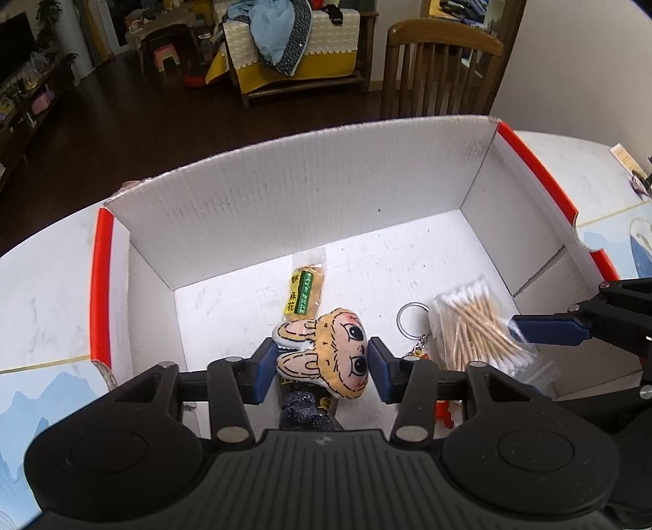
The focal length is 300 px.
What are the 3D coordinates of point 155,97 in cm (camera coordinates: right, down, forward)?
(-127.6, -132.5, 177.7)

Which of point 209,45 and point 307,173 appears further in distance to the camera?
point 209,45

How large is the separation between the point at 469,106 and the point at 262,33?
3.174 ft

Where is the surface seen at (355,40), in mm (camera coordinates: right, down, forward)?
(174, -1243, 1289)

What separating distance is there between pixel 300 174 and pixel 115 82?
11.072ft

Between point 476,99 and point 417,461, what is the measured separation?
1152mm

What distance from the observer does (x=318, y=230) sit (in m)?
0.23

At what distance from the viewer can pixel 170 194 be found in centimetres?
15.7

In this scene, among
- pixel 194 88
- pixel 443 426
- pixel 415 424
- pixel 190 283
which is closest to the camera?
pixel 415 424

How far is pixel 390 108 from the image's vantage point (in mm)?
808

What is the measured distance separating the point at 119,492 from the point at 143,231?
0.17 metres

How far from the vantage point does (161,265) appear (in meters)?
0.20

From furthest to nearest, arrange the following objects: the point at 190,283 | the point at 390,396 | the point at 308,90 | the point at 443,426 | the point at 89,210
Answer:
the point at 308,90 > the point at 89,210 > the point at 190,283 > the point at 443,426 > the point at 390,396

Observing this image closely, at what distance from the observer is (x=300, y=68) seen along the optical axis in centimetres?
136.8

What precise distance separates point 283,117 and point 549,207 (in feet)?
5.29

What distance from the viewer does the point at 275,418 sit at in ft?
0.61

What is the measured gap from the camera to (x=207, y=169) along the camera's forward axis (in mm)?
155

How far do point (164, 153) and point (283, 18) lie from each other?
3.063 feet

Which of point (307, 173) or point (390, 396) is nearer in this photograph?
point (390, 396)

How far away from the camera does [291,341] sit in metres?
0.15

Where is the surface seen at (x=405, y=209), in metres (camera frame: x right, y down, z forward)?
(0.069, -0.053, 0.247)

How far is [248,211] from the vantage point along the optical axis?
7.56 inches
